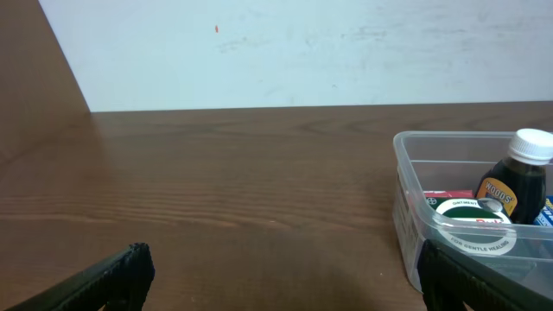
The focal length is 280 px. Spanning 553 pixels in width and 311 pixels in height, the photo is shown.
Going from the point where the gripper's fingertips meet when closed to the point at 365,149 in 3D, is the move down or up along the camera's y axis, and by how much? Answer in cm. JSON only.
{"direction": "up", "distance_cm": 4.5}

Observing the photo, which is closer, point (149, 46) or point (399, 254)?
point (399, 254)

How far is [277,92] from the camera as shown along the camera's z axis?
604mm

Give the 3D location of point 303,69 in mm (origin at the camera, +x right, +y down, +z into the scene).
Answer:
(50, -176, 570)

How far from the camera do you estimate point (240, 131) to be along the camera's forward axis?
1.765ft

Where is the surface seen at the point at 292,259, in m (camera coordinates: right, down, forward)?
(0.014, 0.106, 0.286)

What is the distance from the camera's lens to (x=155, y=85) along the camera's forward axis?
628mm

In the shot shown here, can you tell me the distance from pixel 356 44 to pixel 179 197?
0.418 meters

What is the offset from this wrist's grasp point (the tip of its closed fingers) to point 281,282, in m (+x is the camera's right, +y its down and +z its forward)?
(0.003, 0.087, 0.171)

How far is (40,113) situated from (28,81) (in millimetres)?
63

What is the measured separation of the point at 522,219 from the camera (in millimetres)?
255

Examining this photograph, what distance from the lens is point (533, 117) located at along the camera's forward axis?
0.499 metres

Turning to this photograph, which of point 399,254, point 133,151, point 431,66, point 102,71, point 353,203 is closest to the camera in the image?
point 399,254

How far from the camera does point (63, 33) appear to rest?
58.4 cm

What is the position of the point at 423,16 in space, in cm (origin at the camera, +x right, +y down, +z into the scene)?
(25.8, -24.8, 49.5)

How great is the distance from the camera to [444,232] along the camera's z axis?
0.654 ft

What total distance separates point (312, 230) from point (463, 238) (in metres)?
0.152

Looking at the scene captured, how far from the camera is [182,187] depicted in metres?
0.404

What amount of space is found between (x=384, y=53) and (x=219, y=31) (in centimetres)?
32.1

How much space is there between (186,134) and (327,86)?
301 millimetres

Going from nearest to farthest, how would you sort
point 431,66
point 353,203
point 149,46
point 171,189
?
point 353,203 → point 171,189 → point 431,66 → point 149,46

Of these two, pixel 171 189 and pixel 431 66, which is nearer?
pixel 171 189

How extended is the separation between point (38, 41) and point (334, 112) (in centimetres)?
61.2

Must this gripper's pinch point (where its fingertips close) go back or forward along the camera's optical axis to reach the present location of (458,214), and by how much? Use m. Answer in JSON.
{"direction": "forward", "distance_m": 0.141}

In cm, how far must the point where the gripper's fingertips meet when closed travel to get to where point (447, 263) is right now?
5.1

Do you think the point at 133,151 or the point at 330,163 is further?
the point at 133,151

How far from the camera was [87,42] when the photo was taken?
591mm
